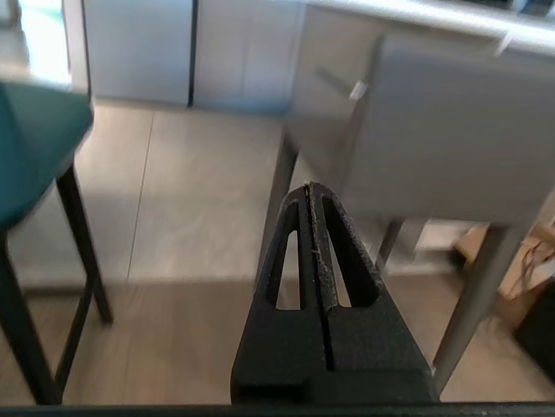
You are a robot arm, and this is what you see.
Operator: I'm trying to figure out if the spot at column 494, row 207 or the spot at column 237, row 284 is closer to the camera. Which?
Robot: the spot at column 494, row 207
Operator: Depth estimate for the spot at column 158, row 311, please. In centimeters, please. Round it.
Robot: about 102 centimeters
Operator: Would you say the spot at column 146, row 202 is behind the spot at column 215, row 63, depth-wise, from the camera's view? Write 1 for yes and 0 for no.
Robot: 0
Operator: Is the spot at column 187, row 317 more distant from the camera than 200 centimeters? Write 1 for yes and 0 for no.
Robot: 0
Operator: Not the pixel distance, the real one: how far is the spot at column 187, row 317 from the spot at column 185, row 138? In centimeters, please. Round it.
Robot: about 123 centimeters
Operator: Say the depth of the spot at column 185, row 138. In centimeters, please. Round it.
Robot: about 202 centimeters
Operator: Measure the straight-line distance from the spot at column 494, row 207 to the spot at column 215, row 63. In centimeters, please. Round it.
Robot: about 223 centimeters
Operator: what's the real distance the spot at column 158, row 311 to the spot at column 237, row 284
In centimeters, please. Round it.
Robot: about 25 centimeters
